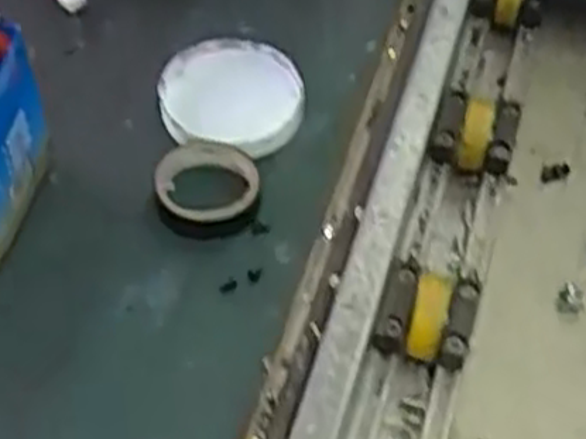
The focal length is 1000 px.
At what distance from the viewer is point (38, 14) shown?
631 mm

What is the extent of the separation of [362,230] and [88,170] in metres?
0.17

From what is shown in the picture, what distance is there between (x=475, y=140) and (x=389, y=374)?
16.8 cm

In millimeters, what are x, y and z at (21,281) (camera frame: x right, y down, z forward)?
(-145, 33, 537)

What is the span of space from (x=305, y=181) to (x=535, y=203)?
194mm

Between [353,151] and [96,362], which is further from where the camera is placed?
[353,151]

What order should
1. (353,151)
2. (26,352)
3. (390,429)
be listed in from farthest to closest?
(353,151)
(390,429)
(26,352)

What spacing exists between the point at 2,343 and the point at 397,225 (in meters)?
0.23

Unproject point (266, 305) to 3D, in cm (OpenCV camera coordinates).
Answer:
(-1.4, 4.6, 54.3)

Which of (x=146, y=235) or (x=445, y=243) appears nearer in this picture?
(x=146, y=235)

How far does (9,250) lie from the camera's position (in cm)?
53.9

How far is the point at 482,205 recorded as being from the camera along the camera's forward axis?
642 millimetres

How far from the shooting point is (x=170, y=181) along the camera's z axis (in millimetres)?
574

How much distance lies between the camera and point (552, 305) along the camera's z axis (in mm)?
624

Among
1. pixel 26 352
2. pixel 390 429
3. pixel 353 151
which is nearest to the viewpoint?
pixel 26 352

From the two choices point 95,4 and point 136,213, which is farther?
point 95,4

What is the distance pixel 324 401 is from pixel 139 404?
0.299 ft

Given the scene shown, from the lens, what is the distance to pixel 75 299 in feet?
1.75

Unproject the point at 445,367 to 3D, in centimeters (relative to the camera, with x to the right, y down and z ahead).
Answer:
(8.5, 8.2, 56.6)

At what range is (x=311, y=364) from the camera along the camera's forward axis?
514 mm

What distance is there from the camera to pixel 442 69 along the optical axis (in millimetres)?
652

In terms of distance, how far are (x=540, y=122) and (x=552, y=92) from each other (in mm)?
35

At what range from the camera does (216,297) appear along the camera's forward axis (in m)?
0.54
